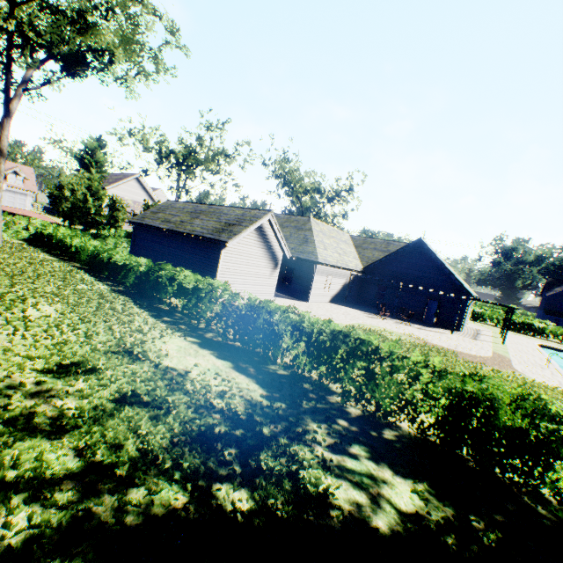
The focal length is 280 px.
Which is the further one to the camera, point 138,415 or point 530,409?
point 530,409

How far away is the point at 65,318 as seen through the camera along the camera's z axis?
295 inches

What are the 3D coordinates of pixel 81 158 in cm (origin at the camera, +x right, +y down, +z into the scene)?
(-2815, -1726, 3959)

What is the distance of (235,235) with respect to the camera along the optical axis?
14.8 metres

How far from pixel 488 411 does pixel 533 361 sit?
1876 centimetres

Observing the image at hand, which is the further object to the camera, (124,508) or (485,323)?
(485,323)

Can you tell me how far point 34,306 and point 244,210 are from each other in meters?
12.0

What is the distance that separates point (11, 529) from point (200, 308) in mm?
8176

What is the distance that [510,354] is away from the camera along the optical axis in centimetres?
1981

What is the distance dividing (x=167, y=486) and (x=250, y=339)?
5.68 meters

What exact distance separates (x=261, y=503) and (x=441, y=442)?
13.1 feet

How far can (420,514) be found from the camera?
4211 mm

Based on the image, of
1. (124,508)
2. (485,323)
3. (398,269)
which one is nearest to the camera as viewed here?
(124,508)

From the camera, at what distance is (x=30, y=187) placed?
50906mm

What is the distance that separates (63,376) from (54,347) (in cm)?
132

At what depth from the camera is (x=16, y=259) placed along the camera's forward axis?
13562 mm

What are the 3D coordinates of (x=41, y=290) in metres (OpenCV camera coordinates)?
(-7.95, 0.31, 9.34)

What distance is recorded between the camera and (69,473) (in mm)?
3033

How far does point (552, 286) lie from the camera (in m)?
63.7

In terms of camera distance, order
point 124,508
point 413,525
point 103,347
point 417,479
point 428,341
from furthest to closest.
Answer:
point 428,341 > point 103,347 > point 417,479 > point 413,525 > point 124,508

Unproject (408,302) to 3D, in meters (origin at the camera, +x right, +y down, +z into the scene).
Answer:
(12.62, 2.05, 27.94)

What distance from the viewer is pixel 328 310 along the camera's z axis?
2131cm

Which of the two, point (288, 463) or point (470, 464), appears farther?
point (470, 464)
